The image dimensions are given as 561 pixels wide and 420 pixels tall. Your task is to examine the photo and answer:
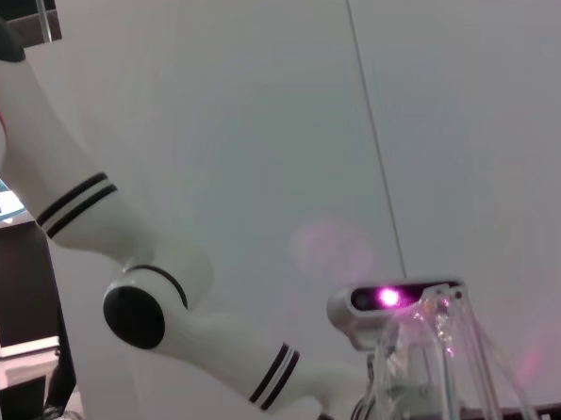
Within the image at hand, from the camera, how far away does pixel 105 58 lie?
2.672ft

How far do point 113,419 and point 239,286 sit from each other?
0.277 metres

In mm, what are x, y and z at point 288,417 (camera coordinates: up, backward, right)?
(-292, -805, 12)

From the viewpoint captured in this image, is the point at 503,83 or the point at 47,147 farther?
the point at 503,83

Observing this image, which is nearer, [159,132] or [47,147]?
[47,147]

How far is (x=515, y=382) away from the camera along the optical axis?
31.40 inches

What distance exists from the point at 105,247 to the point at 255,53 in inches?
16.43

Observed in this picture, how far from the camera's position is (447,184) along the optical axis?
2.602 feet

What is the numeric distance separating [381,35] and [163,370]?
55.9 cm

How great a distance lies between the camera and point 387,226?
0.798 m

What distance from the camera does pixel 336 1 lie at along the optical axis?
0.791 meters

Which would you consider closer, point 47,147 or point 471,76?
point 47,147

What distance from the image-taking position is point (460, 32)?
2.579 ft

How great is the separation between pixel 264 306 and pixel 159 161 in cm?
25.3

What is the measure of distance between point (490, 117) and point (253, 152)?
1.089ft

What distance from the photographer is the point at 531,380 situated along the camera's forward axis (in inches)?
31.17

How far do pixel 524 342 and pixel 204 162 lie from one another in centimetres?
51.2

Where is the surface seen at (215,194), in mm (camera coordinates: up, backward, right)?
(22, -809, -92)

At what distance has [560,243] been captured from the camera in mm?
788

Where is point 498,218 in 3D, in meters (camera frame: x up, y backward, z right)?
(-0.011, -0.791, 0.302)

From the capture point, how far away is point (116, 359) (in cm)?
84.7
